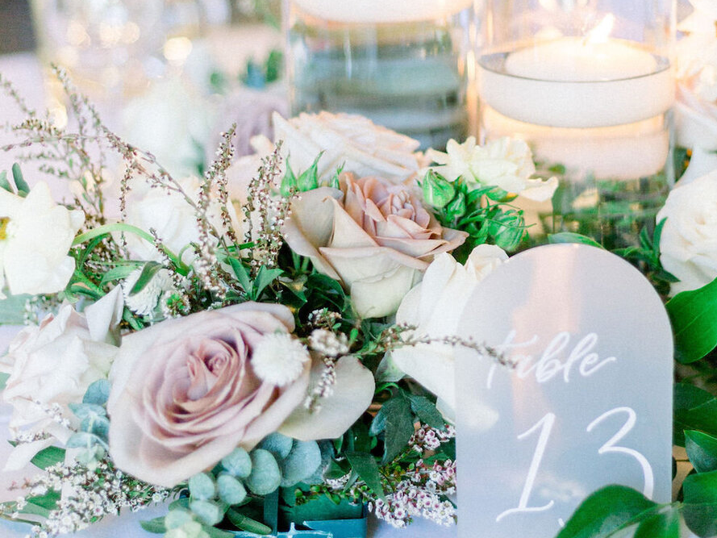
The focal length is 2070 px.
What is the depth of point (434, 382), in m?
0.929
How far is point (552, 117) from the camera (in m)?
1.050
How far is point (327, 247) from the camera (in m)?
0.938
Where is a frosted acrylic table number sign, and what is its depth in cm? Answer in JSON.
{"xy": [555, 406], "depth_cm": 92.3}
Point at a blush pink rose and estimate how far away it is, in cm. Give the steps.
Location: (196, 392)
Endpoints: (112, 456), (292, 318)
Size in the image = √((292 − 112)² + (456 − 318)²) = 227 px
True size ≈ 9.8 cm
Distance from the camera = focal length × true size / size in the image = 2070 × 9.8 / 227 = 89.4 cm
